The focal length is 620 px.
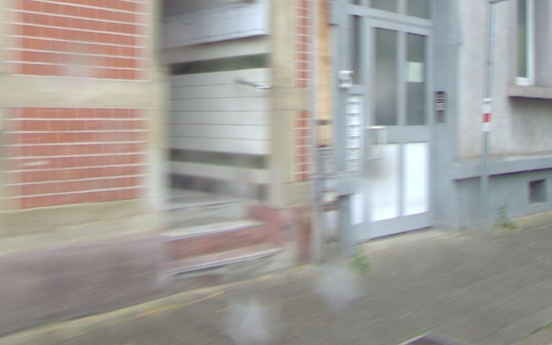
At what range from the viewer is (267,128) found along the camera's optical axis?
5.49 metres

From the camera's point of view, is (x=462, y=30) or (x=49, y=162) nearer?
(x=49, y=162)

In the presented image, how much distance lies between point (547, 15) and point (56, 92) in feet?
24.8

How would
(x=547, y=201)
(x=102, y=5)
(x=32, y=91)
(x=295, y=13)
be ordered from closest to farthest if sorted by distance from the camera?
(x=32, y=91) → (x=102, y=5) → (x=295, y=13) → (x=547, y=201)

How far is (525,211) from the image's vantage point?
828cm

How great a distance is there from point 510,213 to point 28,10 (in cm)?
644

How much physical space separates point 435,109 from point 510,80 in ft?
4.91

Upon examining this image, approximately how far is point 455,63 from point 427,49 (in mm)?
367

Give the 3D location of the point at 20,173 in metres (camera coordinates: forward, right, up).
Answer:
(3.62, -1.53, -0.01)

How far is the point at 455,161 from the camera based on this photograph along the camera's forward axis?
7129 mm

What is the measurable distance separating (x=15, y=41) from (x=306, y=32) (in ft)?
8.54

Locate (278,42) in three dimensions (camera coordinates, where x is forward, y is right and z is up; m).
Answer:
(5.26, 0.02, 1.08)

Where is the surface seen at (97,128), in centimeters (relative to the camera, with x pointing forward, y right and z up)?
(397, -117, 28)

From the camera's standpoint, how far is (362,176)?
5.80 metres

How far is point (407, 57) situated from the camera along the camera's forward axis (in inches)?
295

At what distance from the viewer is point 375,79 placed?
637 centimetres

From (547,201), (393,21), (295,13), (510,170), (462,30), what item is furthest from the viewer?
(547,201)

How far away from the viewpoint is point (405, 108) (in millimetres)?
7256

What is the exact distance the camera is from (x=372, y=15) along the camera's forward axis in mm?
6304

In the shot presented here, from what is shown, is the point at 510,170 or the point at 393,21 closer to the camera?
the point at 393,21

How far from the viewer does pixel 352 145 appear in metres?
6.22

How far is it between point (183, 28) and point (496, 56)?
401 centimetres
